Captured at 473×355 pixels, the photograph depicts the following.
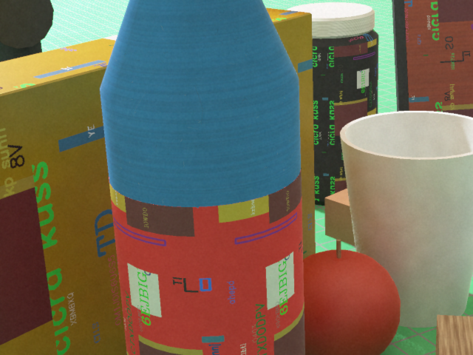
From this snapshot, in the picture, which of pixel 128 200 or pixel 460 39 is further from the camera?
pixel 460 39

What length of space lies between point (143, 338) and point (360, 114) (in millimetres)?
366

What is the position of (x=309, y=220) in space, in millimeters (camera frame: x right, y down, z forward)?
(44, 26, 540)

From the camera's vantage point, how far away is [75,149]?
1.298 ft

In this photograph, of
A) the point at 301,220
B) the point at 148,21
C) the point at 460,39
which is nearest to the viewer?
the point at 148,21

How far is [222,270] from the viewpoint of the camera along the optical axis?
0.326 meters

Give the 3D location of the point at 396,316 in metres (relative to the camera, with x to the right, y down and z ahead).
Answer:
(0.085, 0.073, 0.469)

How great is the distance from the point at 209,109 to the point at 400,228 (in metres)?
0.220

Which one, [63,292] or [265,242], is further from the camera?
[63,292]

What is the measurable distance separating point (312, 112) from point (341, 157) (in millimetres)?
165

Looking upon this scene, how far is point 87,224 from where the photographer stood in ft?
1.346

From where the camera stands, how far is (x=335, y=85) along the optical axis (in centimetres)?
65.8

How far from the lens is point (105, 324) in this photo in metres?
0.432

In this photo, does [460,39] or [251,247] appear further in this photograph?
[460,39]

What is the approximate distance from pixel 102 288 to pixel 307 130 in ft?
0.534

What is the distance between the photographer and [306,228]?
21.23 inches

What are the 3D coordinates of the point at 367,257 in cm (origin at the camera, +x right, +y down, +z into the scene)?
(7.1, 4.3, 48.3)

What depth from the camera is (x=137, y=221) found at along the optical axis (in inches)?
12.95

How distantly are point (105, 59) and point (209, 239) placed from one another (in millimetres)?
130

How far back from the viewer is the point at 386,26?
1.343 metres

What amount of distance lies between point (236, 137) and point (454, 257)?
0.236 metres

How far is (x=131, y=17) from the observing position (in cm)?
31.8

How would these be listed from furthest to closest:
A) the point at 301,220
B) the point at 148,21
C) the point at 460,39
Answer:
the point at 460,39 > the point at 301,220 > the point at 148,21
